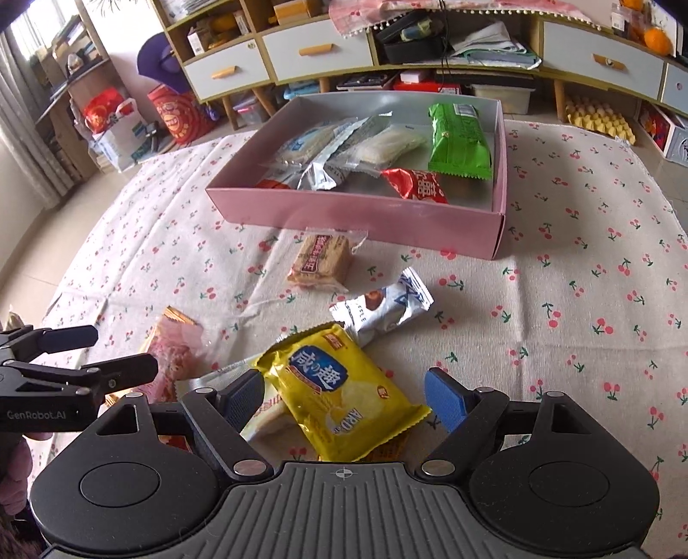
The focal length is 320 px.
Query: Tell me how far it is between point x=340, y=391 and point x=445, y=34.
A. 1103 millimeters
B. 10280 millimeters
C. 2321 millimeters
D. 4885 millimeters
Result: A
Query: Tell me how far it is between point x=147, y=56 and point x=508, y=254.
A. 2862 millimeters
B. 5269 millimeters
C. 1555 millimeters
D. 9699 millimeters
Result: C
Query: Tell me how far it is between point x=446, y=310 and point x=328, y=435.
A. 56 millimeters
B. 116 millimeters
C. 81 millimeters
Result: B
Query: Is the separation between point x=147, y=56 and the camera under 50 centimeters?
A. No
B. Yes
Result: A
